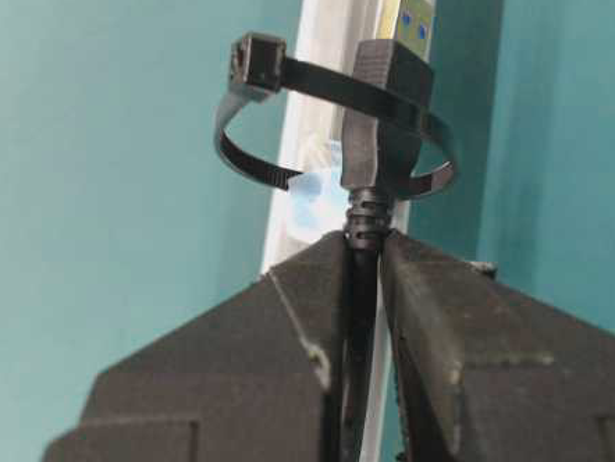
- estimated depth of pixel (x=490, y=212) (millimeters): 223
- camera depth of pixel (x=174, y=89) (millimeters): 227
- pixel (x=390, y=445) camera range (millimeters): 210
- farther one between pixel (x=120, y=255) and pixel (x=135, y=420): pixel (x=120, y=255)
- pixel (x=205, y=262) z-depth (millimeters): 217
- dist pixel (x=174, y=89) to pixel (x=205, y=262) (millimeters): 45
